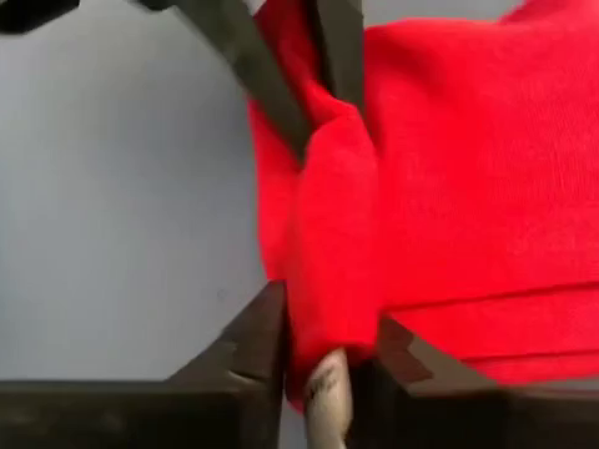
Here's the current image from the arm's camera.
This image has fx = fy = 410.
<question>Give a pixel on the cloth, and its distance along the optical axis in millimeters.</question>
<answer>x=467, y=164, 117 mm</answer>
